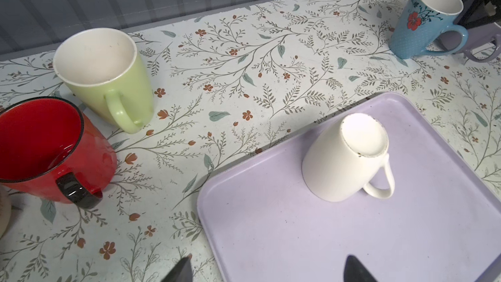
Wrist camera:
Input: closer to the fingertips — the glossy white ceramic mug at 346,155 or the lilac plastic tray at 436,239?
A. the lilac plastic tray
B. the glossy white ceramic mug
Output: B
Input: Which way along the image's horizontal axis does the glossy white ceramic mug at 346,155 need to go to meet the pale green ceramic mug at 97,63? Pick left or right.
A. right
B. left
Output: B
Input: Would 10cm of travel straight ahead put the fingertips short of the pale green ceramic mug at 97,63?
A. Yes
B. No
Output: A
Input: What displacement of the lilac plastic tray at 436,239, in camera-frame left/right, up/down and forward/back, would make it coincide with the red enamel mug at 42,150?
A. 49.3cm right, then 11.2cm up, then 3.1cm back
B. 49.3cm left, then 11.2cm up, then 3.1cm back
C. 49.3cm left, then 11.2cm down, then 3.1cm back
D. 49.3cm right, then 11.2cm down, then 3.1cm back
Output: B
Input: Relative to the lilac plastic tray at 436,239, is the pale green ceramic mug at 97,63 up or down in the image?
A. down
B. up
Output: B
